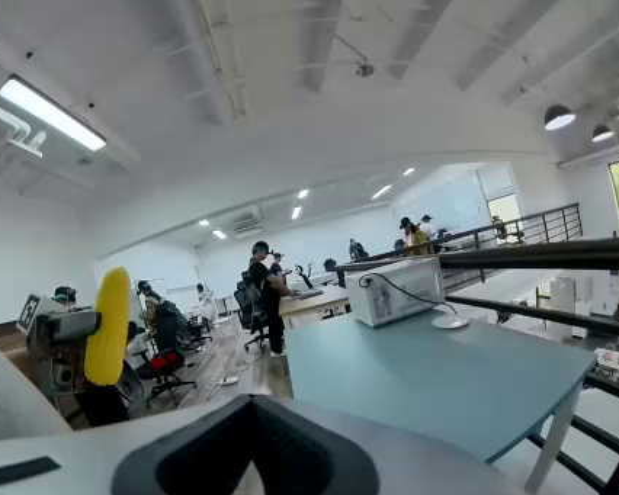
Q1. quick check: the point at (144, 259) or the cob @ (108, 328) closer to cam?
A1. It looks like the cob @ (108, 328) is nearer.

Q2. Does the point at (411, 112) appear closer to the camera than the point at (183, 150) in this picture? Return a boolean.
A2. False

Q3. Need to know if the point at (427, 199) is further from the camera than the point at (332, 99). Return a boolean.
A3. True

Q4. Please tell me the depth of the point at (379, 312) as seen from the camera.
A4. It's about 3.3 feet away.

